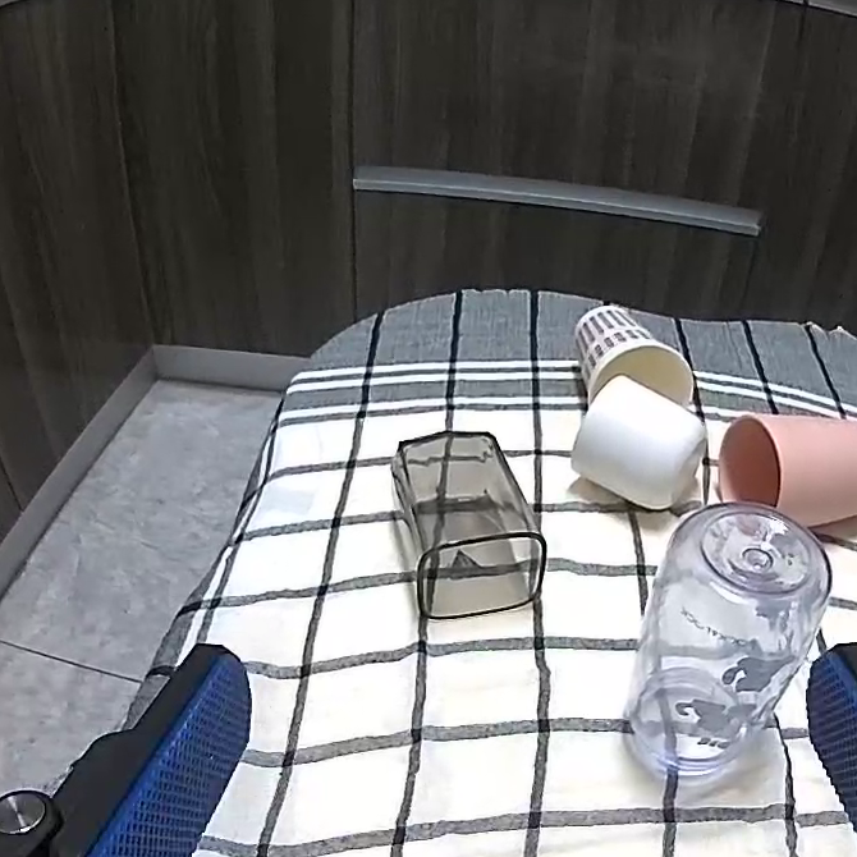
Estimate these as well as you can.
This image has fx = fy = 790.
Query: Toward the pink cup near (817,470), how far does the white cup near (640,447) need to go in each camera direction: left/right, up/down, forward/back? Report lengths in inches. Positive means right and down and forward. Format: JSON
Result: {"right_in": 4.1, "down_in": 0.5, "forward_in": -0.6}
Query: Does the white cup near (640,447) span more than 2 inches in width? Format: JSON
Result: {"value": true}
